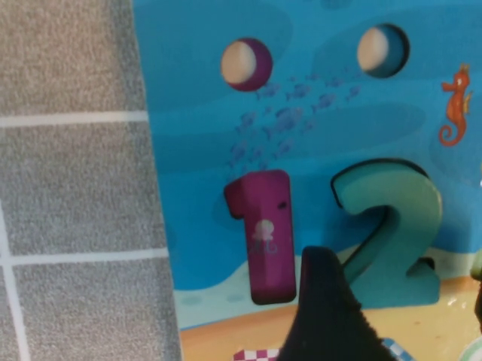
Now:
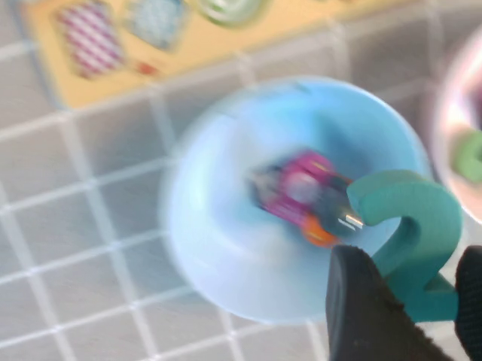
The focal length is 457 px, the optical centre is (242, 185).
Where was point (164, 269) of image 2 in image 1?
out of view
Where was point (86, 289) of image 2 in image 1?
out of view
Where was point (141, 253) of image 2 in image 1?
out of view
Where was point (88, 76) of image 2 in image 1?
out of view
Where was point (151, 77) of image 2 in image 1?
out of view
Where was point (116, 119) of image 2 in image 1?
out of view
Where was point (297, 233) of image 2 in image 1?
out of view
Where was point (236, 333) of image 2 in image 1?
out of view
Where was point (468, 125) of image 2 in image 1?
out of view
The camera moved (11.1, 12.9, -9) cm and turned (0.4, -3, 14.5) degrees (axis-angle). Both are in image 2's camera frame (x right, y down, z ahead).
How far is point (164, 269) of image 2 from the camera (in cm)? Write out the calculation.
In image 1: out of view, so can't triangulate
Depth by eye ≈ 26.6 cm
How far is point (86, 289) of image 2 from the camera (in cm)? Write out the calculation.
In image 1: out of view, so can't triangulate
Depth by eye ≈ 26.8 cm
